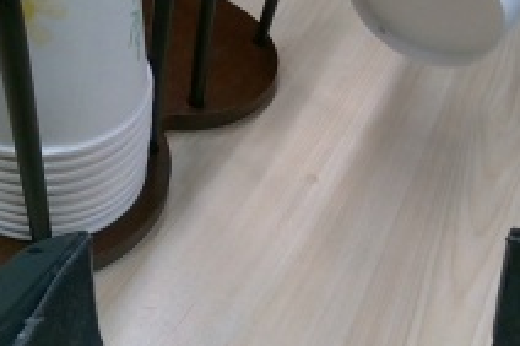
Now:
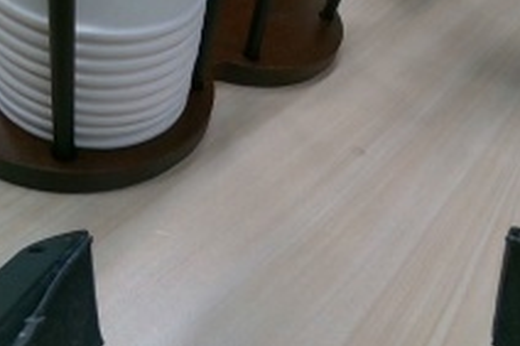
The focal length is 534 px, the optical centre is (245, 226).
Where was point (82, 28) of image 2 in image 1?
[48, 150]
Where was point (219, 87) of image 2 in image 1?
[171, 139]
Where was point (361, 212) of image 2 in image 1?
[324, 241]
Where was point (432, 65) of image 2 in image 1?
[364, 69]
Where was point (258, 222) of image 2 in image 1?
[234, 273]
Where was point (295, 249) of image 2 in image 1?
[272, 293]
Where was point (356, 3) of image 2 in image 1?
[283, 16]
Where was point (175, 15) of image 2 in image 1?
[127, 116]
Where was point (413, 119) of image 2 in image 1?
[355, 132]
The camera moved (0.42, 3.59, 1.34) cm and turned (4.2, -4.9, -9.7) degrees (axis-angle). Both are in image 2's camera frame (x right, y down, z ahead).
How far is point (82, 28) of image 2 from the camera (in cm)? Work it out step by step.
Match in image 1: (48, 150)
Lens distortion: small
Without the rotation = (48, 150) rotated by (-4.2, 4.9, 9.7) degrees = (111, 164)
Disparity in y = 164 − 28 = 136 px
Pixels from centre = 164 − 226 = -62 px
Depth = (focal length × move down − pixels from centre × move ahead) ÷ disparity = (534 × 3.59 − (-62) × 1.34) ÷ 136 = (1917.06 − (-83.08)) ÷ 136 = 2000.14 ÷ 136 = 14.7 cm
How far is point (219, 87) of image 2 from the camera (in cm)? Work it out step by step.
Match in image 1: (171, 139)
Lens distortion: small
Without the rotation = (171, 139) rotated by (-4.2, 4.9, 9.7) degrees = (230, 172)
Disparity in y = 172 − 87 = 85 px
Pixels from centre = 172 − 226 = -54 px
Depth = (focal length × move down − pixels from centre × move ahead) ÷ disparity = (534 × 3.59 − (-54) × 1.34) ÷ 85 = (1917.06 − (-72.36)) ÷ 85 = 1989.42 ÷ 85 = 23.4 cm
